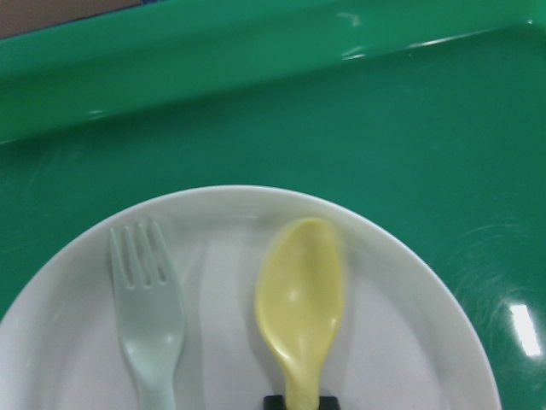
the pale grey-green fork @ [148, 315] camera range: 15 centimetres
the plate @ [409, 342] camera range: 15 centimetres
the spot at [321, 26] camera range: 15 centimetres
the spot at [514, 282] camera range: 16 centimetres
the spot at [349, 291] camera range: 15 centimetres
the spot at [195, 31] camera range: 14 centimetres
